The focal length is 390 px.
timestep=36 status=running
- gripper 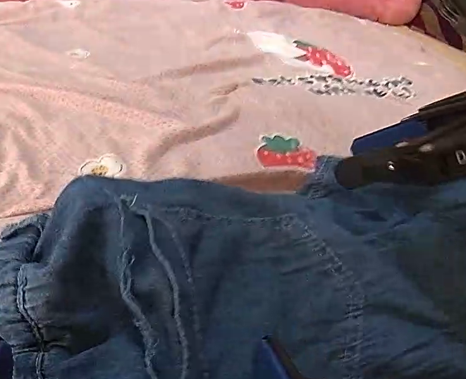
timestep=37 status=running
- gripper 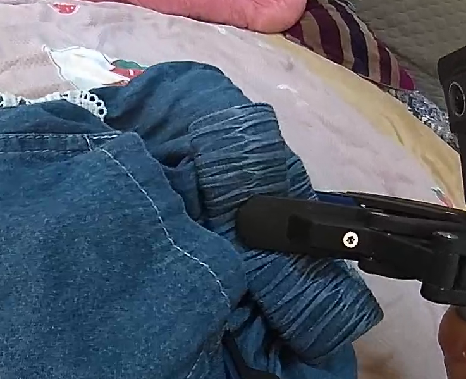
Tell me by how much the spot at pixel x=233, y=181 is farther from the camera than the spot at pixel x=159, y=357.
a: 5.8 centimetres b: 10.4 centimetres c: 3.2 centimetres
a
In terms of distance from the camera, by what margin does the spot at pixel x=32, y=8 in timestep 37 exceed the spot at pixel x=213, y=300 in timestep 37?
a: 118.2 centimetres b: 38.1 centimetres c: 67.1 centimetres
b
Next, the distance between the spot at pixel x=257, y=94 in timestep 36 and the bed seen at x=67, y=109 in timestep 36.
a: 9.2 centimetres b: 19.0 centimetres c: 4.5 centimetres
b
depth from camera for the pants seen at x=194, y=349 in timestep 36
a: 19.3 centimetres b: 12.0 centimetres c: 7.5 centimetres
b
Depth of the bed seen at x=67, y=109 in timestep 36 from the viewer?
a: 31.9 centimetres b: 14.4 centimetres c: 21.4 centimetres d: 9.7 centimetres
a
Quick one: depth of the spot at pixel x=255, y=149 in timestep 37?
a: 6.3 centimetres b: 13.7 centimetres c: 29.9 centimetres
b
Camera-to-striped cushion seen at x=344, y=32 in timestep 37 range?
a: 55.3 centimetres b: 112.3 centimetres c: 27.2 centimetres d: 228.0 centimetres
b
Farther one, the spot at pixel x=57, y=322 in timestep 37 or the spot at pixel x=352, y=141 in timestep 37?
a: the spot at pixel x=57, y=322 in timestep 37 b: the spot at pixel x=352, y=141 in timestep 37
b
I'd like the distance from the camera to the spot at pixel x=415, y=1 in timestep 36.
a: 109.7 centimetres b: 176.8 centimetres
a
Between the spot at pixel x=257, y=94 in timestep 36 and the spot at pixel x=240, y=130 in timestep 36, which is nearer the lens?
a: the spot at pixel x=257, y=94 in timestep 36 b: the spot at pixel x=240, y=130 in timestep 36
b
